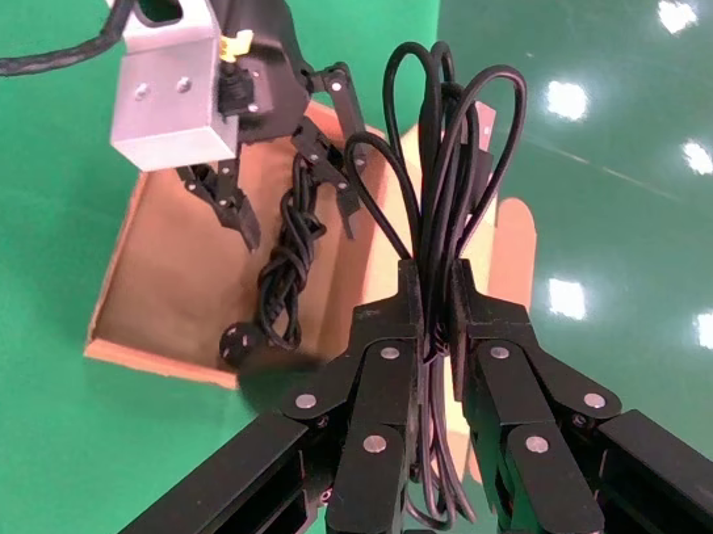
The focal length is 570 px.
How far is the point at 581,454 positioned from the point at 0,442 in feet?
1.297

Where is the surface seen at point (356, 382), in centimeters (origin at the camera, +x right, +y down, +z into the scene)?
(0.0, 2.2, 10.9)

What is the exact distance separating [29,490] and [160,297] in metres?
0.149

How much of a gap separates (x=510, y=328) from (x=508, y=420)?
3.4 centimetres

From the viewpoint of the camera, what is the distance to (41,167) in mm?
426

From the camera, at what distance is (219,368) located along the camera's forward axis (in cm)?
44.8

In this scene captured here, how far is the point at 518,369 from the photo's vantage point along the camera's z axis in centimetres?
10.6

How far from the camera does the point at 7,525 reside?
0.370 m

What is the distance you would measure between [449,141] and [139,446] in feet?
1.177

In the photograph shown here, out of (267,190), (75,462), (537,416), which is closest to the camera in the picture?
(537,416)

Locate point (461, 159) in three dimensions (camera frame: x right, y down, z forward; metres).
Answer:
(0.027, -0.028, 0.147)

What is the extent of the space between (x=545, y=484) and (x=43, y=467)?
397mm

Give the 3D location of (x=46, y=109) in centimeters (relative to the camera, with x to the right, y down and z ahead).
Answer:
(-22.5, -11.5, 43.7)

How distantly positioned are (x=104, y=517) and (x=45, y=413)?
8.0 cm

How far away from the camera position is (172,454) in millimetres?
422

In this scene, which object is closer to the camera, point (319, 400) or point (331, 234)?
point (319, 400)

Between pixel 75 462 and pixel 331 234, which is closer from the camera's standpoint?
pixel 75 462

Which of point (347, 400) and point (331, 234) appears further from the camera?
point (331, 234)

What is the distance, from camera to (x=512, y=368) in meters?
0.106

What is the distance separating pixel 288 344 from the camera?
18.49 inches

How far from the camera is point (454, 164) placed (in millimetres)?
145

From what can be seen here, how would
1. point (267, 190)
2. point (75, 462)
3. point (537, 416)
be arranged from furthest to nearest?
point (267, 190), point (75, 462), point (537, 416)

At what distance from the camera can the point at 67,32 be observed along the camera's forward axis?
1.499ft
